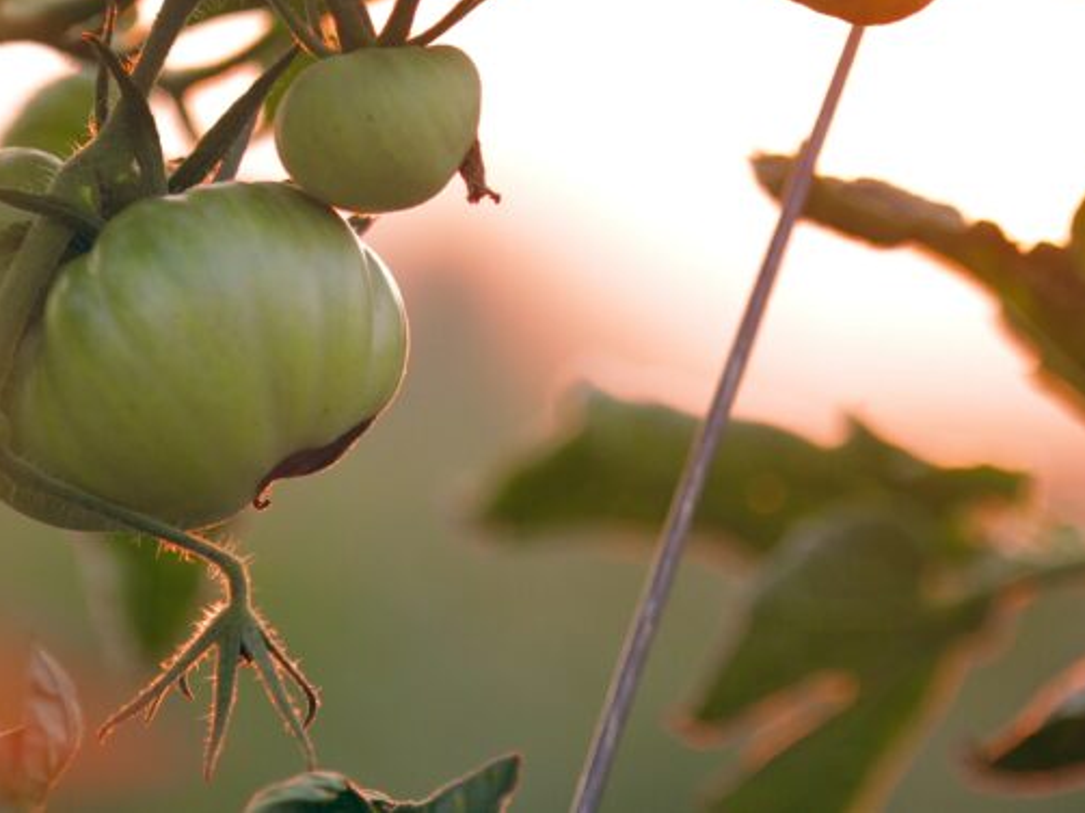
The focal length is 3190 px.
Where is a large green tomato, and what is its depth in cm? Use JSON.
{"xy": [212, 351], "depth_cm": 52.0}
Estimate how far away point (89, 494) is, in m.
0.52
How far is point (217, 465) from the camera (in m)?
0.52
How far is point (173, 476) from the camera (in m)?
0.52
